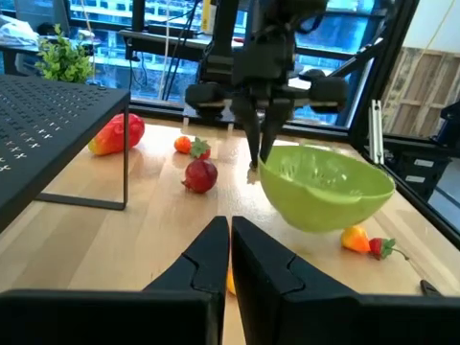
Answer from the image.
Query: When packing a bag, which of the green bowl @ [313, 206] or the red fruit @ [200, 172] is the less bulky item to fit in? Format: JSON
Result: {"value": "the red fruit"}
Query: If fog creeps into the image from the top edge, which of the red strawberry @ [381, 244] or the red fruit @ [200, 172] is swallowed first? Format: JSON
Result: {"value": "the red fruit"}
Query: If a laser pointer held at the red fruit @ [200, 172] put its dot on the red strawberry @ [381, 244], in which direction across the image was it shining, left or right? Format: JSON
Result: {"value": "right"}
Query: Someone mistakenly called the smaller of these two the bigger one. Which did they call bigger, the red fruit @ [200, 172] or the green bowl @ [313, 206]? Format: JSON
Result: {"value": "the red fruit"}
